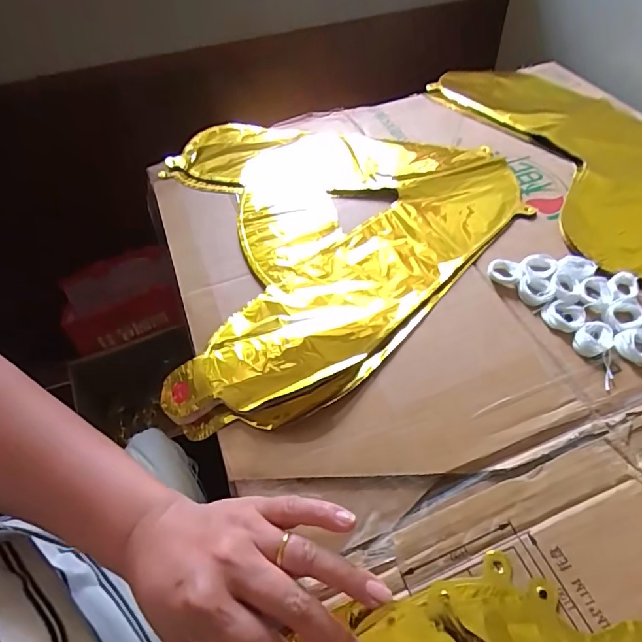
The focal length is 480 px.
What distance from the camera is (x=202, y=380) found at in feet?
1.17

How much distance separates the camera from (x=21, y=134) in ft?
2.64

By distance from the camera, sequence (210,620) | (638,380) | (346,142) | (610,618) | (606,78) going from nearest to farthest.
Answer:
(210,620) → (610,618) → (638,380) → (346,142) → (606,78)

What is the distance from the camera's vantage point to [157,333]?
0.99m

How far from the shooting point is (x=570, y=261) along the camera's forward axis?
1.372 ft

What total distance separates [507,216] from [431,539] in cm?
32.2

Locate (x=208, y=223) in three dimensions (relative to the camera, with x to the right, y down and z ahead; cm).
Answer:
(-11.6, -10.0, 49.0)

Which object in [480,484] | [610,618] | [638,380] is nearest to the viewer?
[610,618]

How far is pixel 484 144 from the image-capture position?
1.809 feet

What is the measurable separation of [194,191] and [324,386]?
0.31 metres

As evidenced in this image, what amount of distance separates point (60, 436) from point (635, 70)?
4.037 ft

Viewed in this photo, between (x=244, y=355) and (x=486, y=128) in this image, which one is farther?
(x=486, y=128)

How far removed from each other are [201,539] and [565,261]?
36.5cm

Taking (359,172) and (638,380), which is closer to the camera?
(638,380)

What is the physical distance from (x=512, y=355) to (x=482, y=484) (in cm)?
10.7

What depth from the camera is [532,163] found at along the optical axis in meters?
0.53

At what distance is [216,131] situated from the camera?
0.61 metres

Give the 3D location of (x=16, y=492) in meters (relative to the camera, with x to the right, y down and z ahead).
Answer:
(-0.187, 0.105, 0.293)

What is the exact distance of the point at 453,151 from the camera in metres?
0.55

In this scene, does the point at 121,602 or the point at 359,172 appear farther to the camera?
the point at 359,172

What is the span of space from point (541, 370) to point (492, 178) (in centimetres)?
24.5

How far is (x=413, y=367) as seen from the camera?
0.36 m

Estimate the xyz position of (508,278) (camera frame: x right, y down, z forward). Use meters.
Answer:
(0.161, -0.037, 0.408)
